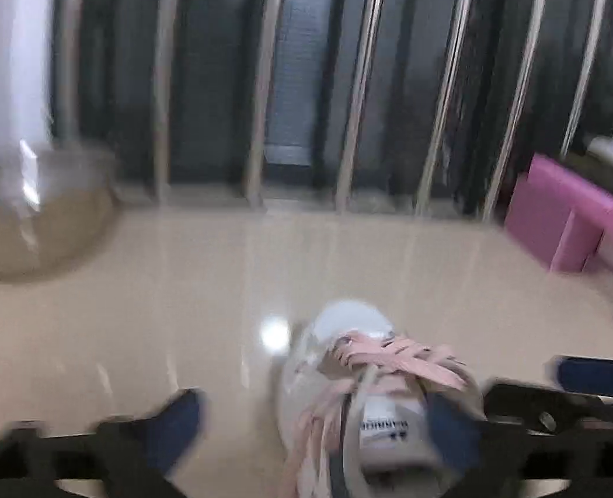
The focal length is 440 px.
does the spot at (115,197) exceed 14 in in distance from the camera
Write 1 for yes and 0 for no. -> 1
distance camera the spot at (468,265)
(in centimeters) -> 46.9 cm
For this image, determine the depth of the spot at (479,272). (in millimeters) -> 459 mm
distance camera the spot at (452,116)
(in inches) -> 25.9 in
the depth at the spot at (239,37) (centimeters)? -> 52.9 cm
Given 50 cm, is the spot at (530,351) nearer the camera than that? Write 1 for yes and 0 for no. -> 1
